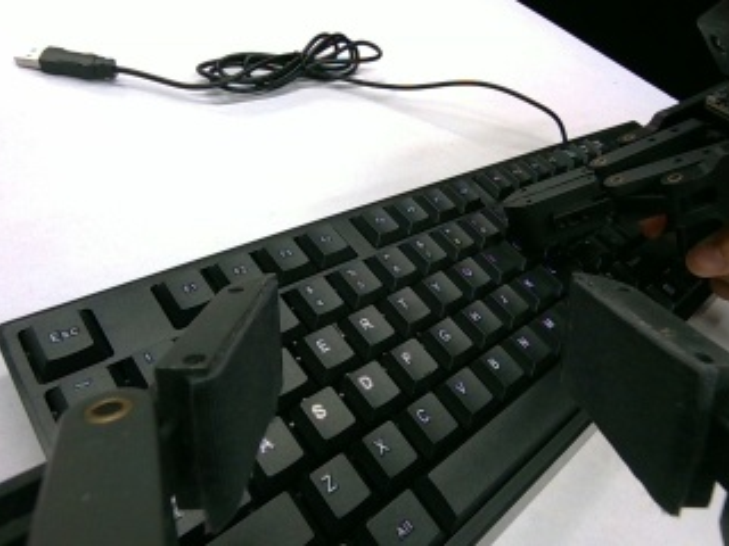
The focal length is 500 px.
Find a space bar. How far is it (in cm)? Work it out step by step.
Position in the image: (479, 465)
Endpoints: (483, 431), (518, 467)
Size in pixels = sqrt((518 - 483)^2 + (467 - 431)^2) = 50 px
Actual size ≈ 1.6 cm
Depth = focal length * actual size / size in pixels = 500 * 1.6 / 50 = 16.0 cm
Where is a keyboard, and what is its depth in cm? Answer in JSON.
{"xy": [429, 417], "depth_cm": 15.9}
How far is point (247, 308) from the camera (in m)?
0.086
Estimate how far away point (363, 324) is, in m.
0.175
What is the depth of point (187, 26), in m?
0.336
